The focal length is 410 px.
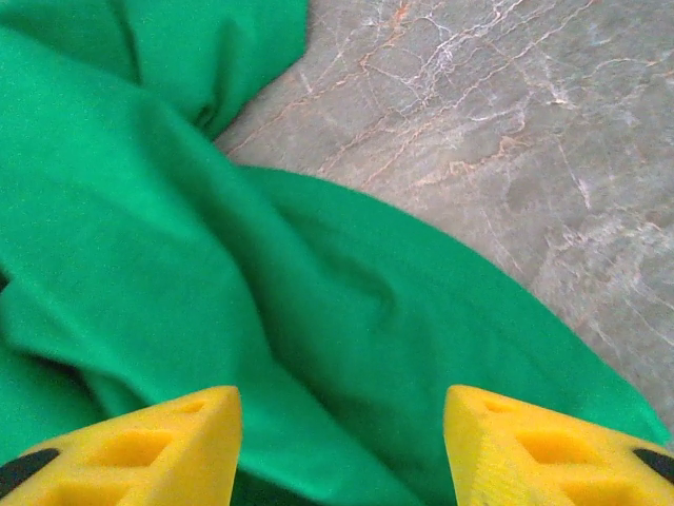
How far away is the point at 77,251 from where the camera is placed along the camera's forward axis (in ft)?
0.456

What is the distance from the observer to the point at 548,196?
0.559 ft

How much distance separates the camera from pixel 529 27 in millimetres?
171

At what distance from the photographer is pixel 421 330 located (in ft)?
0.552

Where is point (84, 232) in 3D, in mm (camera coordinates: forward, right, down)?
(140, -88, -6)

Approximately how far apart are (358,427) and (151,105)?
144 millimetres

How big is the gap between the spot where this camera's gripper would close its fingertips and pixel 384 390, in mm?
77

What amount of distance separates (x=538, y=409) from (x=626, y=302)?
0.123 m

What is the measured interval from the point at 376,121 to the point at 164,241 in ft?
0.321

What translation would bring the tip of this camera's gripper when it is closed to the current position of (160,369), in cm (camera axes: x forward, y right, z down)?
(4.1, -6.0, 0.4)

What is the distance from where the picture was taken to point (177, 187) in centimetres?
14.7

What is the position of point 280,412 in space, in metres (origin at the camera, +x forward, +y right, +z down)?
(0.145, -0.021, 0.058)

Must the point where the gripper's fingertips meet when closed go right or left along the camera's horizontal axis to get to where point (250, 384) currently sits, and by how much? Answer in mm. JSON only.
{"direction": "left", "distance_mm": 32}

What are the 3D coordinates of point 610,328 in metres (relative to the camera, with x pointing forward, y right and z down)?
(0.169, 0.111, 0.033)

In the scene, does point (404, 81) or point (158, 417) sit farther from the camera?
point (404, 81)

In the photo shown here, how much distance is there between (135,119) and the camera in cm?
13.8

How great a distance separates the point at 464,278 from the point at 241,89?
0.121m

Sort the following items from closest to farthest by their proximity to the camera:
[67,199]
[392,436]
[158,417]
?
[158,417], [67,199], [392,436]

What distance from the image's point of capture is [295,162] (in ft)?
0.582

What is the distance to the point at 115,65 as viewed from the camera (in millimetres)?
161

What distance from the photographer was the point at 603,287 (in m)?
0.169

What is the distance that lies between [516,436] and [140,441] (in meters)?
0.064

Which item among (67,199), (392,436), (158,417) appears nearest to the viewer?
(158,417)

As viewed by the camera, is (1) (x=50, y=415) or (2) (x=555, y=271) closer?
(1) (x=50, y=415)

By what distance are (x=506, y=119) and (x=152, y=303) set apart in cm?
15.5

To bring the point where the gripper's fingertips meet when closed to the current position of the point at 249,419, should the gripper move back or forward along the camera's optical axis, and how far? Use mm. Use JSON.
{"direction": "forward", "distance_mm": 50}

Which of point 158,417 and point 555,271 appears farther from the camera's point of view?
point 555,271
